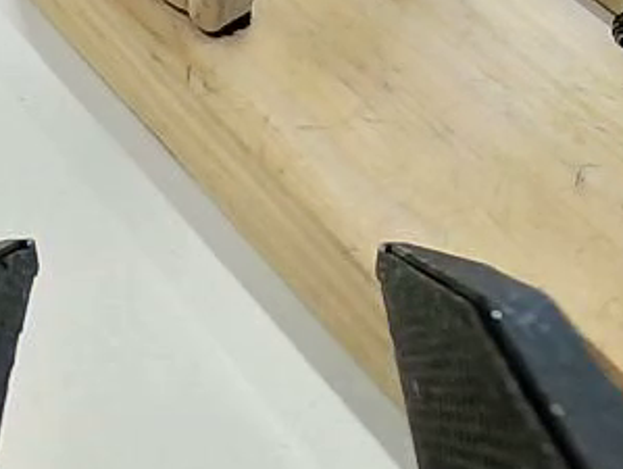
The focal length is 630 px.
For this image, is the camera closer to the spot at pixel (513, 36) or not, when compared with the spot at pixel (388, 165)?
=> nope
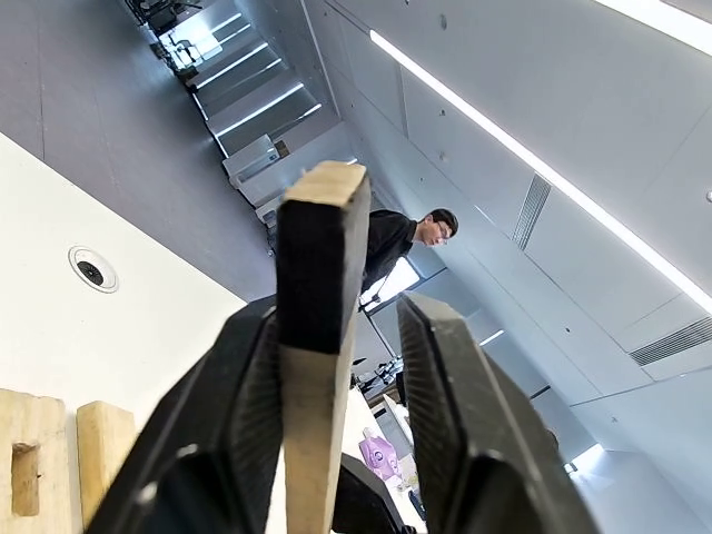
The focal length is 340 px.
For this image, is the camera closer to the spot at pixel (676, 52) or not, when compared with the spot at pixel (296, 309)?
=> nope
